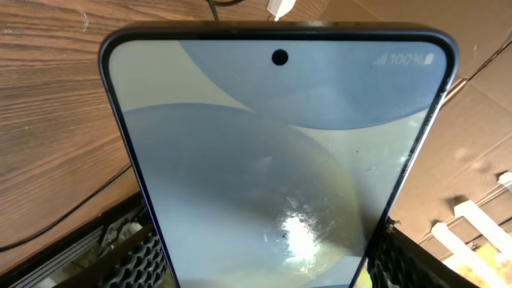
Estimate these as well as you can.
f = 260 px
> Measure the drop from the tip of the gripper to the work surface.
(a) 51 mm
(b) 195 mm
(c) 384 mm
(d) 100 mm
b
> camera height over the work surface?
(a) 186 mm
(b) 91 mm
a
